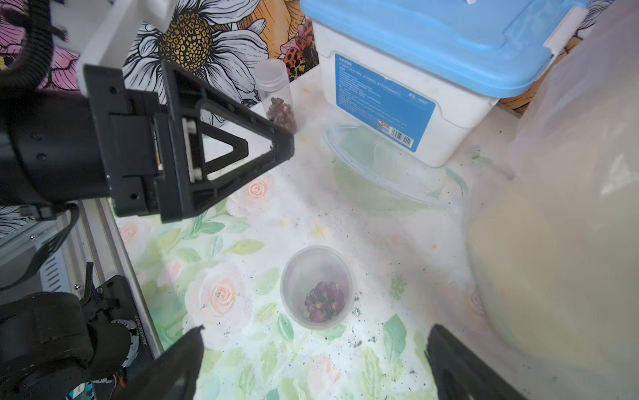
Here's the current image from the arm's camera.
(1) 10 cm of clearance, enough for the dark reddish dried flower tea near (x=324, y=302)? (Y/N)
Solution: Y
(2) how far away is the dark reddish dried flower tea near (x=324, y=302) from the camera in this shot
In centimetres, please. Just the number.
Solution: 31.8
